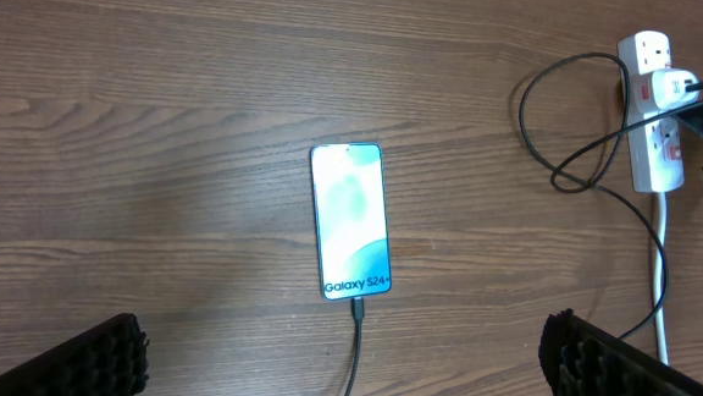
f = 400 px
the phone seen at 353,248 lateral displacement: 2.0 centimeters to the right.
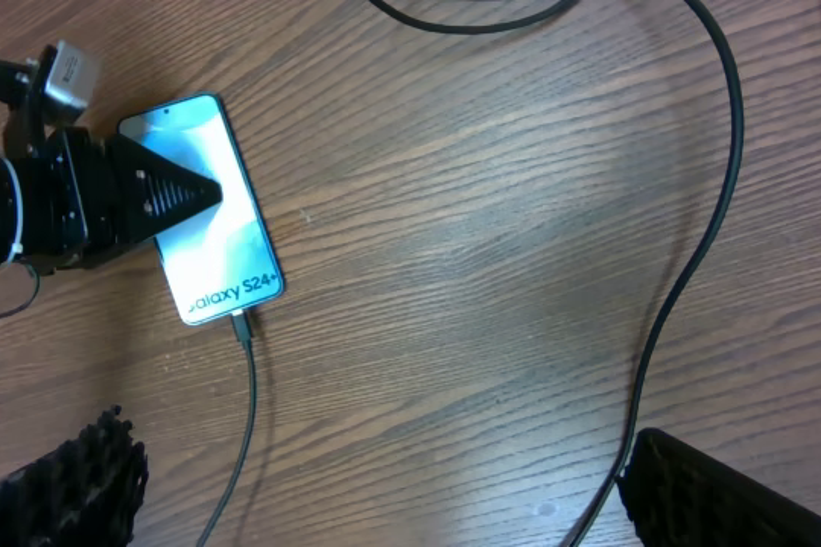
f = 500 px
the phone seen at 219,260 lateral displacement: 13.1 centimeters to the left.
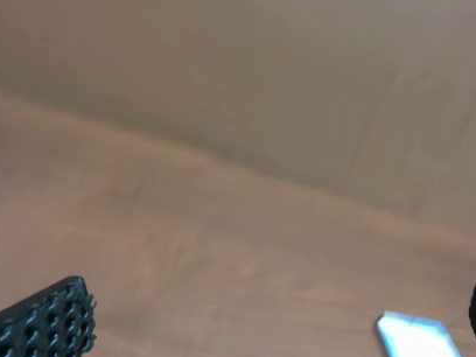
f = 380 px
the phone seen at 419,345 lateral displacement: 14.4 centimeters to the right.
